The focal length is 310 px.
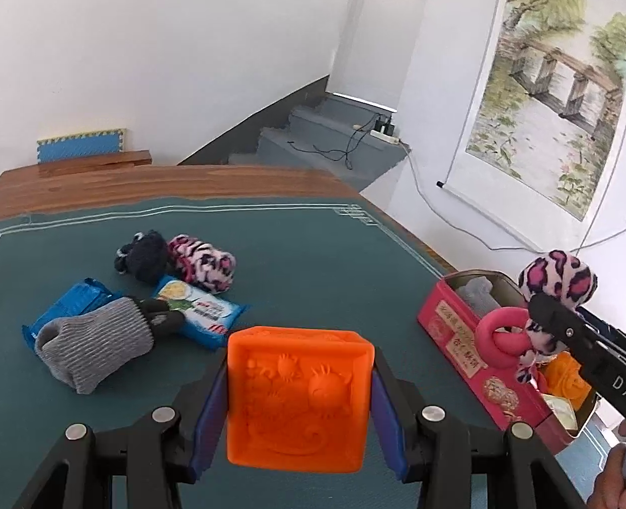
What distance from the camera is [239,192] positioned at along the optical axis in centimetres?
55.6

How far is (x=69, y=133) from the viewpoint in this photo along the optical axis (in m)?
1.298

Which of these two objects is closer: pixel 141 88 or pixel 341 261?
pixel 341 261

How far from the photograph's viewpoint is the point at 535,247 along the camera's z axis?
1053mm

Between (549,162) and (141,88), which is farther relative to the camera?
(141,88)

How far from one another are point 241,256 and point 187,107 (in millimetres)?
1725

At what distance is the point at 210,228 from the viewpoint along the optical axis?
1.376ft

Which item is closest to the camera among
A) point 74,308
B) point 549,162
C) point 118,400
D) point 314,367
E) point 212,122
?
point 314,367

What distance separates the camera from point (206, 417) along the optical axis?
70 mm

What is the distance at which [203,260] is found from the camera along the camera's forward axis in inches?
11.21

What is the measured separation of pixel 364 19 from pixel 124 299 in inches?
91.83

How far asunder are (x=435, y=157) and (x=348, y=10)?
1400mm

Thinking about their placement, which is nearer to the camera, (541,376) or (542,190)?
(541,376)

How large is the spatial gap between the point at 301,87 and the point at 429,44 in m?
0.998

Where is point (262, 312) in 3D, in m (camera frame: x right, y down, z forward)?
(-0.051, 0.058, 0.306)

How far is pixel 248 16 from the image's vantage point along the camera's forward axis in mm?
1486

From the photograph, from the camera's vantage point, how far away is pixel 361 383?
96mm

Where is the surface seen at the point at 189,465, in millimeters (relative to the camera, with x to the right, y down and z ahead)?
(-28, 48, 54)

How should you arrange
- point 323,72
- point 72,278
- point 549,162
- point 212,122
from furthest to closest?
point 323,72
point 212,122
point 549,162
point 72,278

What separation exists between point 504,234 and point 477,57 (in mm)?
861

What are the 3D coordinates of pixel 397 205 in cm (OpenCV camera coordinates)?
(47.4, -27.5, 167.6)

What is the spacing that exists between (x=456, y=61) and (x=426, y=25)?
12.63 inches

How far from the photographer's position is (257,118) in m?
1.981
